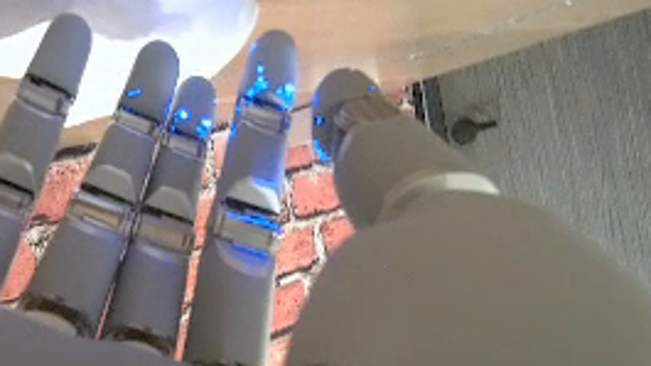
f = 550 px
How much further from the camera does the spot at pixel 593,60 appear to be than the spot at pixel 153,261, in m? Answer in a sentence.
Along the optical axis, the spot at pixel 593,60 is offset behind the spot at pixel 153,261 by 1.75 m.

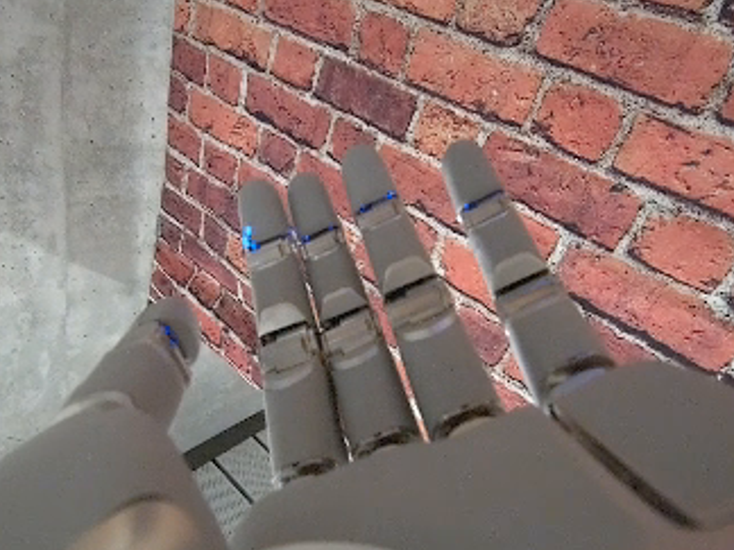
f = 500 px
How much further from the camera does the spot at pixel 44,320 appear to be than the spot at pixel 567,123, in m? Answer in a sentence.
Along the optical axis, the spot at pixel 44,320 is offset behind the spot at pixel 567,123 by 0.47 m.

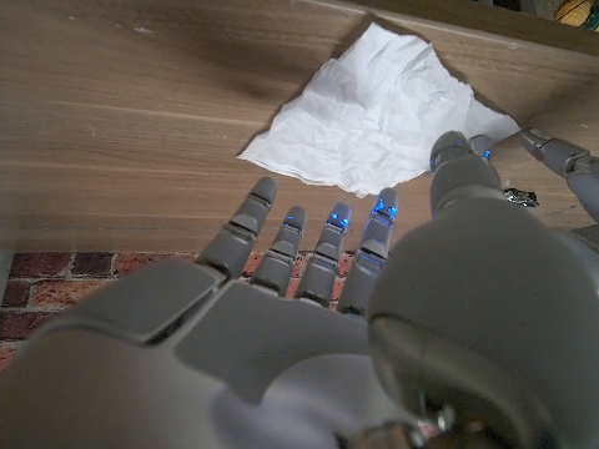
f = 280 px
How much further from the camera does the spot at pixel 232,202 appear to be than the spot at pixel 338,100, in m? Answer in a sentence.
Along the optical axis, the spot at pixel 232,202 is offset behind the spot at pixel 338,100 by 0.23 m.

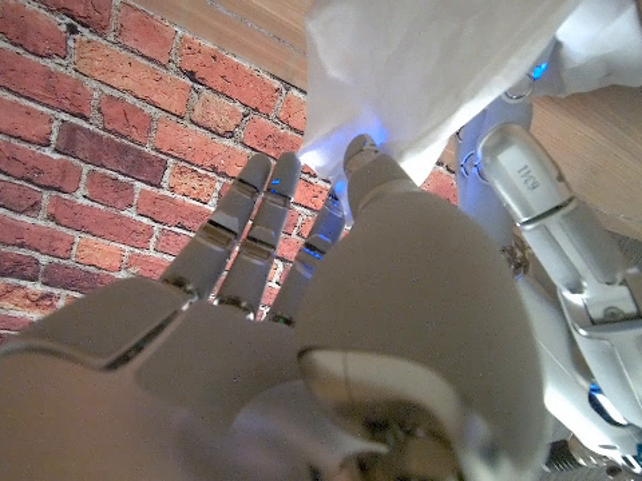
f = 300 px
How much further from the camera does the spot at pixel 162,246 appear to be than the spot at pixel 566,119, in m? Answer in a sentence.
Along the optical axis, the spot at pixel 162,246 is offset behind the spot at pixel 566,119 by 0.41 m.

